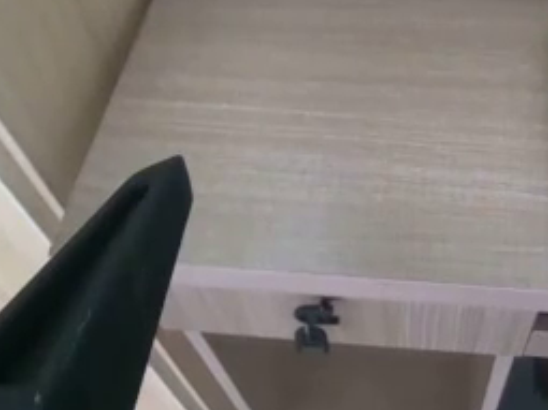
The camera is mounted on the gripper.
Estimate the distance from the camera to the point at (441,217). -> ~43.9 centimetres
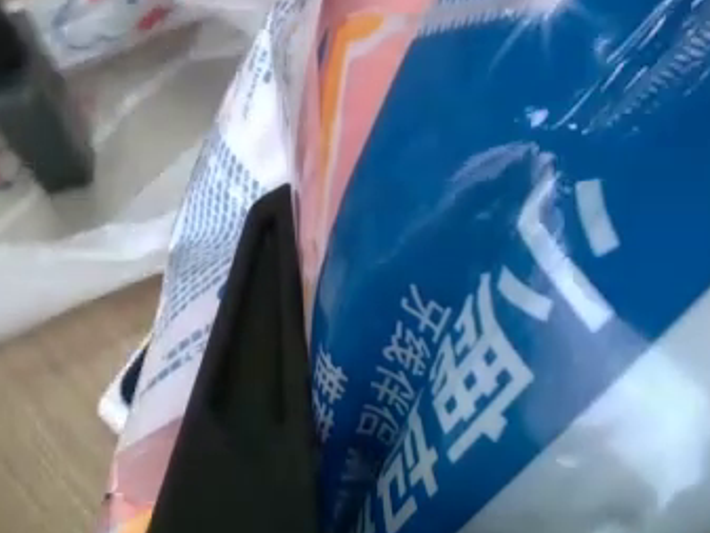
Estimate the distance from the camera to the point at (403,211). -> ~7.1 centimetres
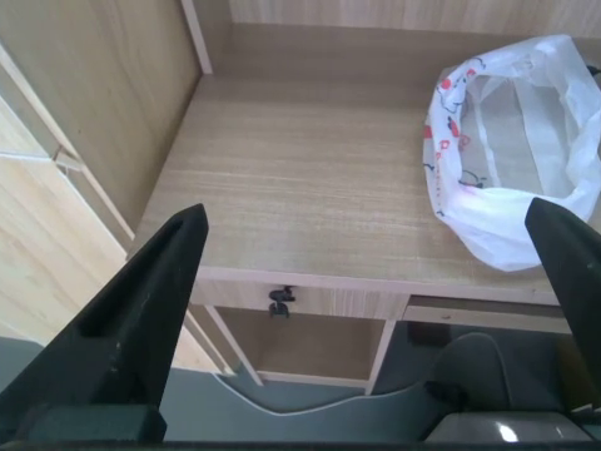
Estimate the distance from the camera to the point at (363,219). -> ~46.3 centimetres
